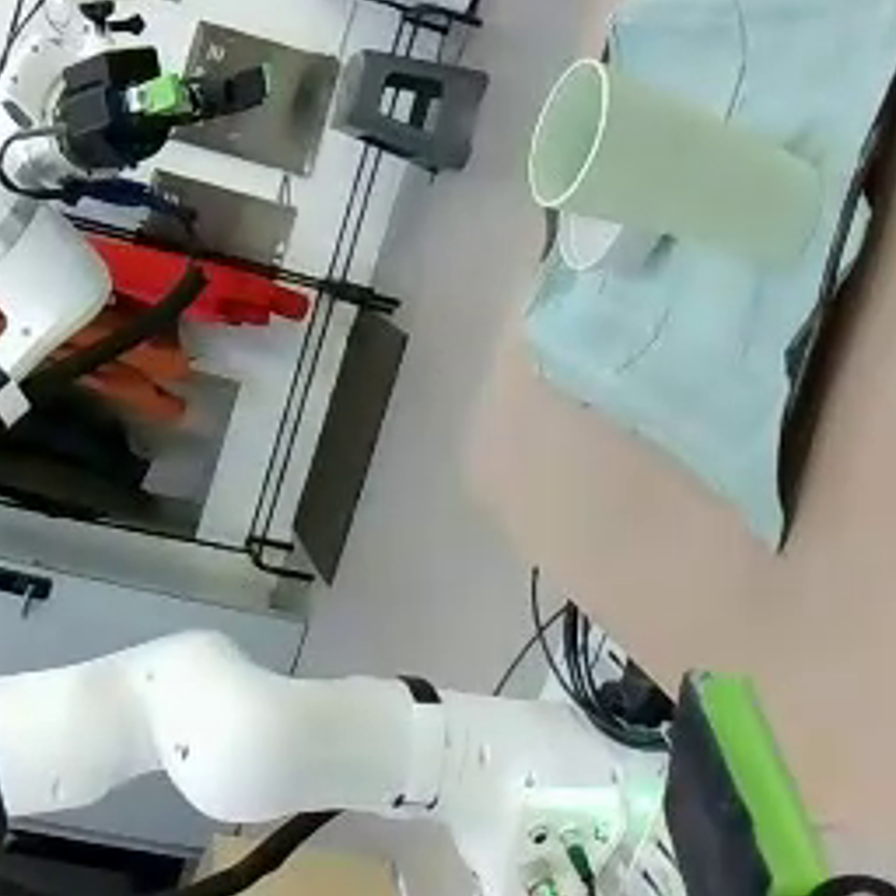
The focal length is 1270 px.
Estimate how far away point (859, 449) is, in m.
0.629
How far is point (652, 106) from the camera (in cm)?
66.1
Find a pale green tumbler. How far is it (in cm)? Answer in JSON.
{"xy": [628, 152], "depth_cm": 65.5}
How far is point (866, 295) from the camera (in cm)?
65.5
